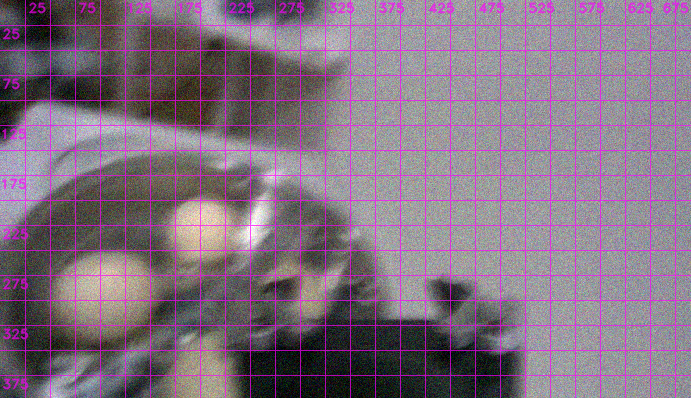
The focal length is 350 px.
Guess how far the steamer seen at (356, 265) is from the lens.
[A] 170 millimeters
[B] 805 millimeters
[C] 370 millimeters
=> C
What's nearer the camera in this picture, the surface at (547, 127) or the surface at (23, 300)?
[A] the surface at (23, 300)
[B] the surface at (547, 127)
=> A
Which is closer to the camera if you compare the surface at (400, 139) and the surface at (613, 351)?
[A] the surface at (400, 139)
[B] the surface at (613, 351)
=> B
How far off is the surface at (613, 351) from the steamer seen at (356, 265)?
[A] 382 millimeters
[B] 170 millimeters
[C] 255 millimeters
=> C
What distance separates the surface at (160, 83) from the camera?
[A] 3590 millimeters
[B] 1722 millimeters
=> B
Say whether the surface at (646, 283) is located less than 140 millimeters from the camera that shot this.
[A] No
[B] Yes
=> A
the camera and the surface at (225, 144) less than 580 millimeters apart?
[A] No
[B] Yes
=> A
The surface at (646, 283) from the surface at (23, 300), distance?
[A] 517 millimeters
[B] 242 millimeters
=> A
